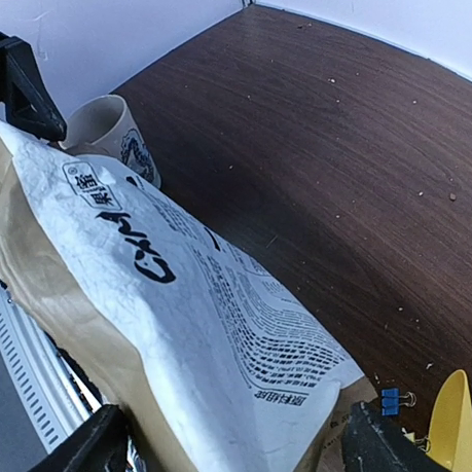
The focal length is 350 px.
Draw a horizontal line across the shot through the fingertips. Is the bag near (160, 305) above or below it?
In the shot, the bag near (160, 305) is above the fingertips.
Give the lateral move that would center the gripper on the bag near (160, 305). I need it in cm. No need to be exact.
Best guess: 2cm left.
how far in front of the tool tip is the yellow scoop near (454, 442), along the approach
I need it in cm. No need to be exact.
7cm from the fingertips.
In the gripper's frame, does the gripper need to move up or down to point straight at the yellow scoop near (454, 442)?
Go down.
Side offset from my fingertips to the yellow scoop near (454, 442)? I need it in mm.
That's 184mm right.
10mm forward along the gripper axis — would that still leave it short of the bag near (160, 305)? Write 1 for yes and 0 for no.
1
